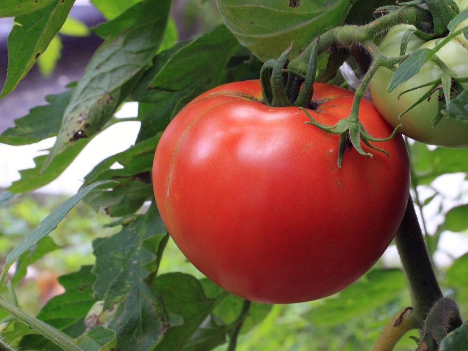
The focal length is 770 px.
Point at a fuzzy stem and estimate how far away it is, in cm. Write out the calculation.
Position in the image: (359, 34)
Edges: (288, 66), (423, 9)
Apparent size = √((423 − 288)² + (66 − 9)²) = 147 px
Real size ≈ 5.1 cm
Distance = focal length × real size / apparent size = 770 × 5.1 / 147 = 26.7 cm
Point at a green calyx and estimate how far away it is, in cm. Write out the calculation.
Position in the image: (351, 135)
Edges: (306, 122), (387, 153)
Apparent size = √((387 − 306)² + (153 − 122)²) = 87 px
Real size ≈ 2.9 cm
Distance = focal length × real size / apparent size = 770 × 2.9 / 87 = 25.7 cm
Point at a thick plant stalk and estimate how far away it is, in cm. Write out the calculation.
Position in the image: (416, 264)
Edges: (410, 195), (425, 318)
Apparent size = √((425 − 410)² + (318 − 195)²) = 124 px
Real size ≈ 5.2 cm
Distance = focal length × real size / apparent size = 770 × 5.2 / 124 = 32.3 cm
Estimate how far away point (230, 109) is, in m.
0.282
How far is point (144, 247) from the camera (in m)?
0.327
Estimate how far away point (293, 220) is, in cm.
25.9
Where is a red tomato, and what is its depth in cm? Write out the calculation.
Position in the image: (276, 193)
Edges: (155, 163), (398, 222)
Apparent size = √((398 − 155)² + (222 − 163)²) = 250 px
Real size ≈ 8.8 cm
Distance = focal length × real size / apparent size = 770 × 8.8 / 250 = 27.1 cm
